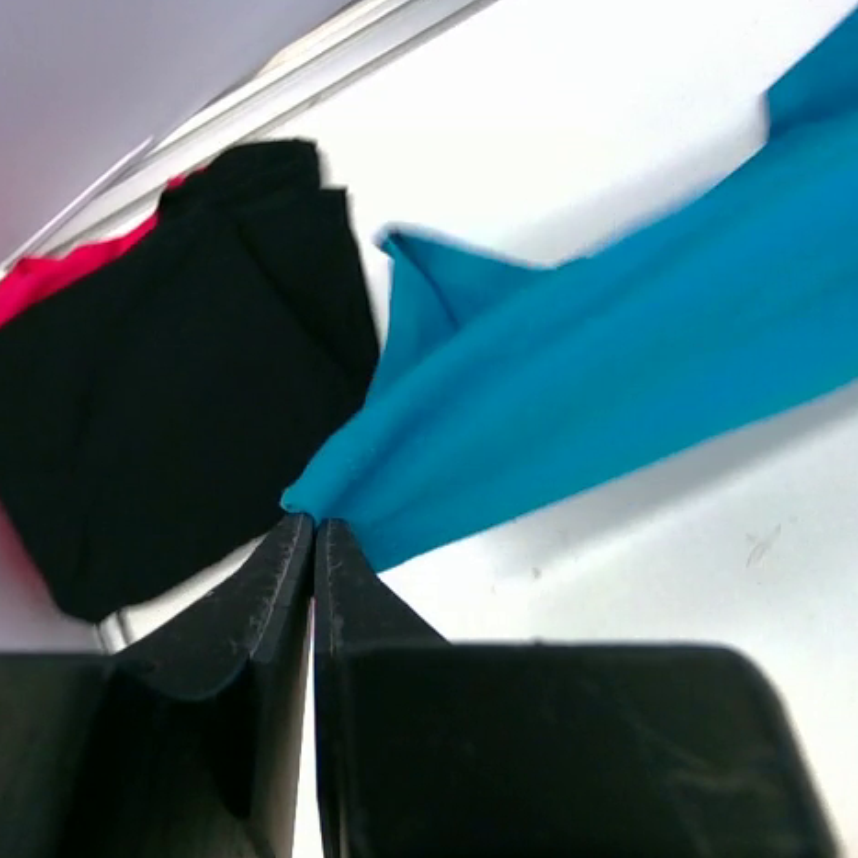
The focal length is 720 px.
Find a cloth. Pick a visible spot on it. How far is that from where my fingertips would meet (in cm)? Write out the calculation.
Where the fingertips would meet: at (316, 529), depth ≈ 14.9 cm
Cloth: at (140, 416), depth ≈ 48.0 cm
Forward = object depth − fingertip depth = 48.0 − 14.9 = 33.1 cm
Right of the fingertips ≈ -13.0 cm
Down from the fingertips ≈ -3.8 cm
Straight-line distance = √(forward² + right² + down²) = √(33.1² + (-13.0)² + (-3.8)²) = 35.8 cm
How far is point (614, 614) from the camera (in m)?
0.437
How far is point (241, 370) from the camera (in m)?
0.470
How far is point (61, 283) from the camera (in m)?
0.524
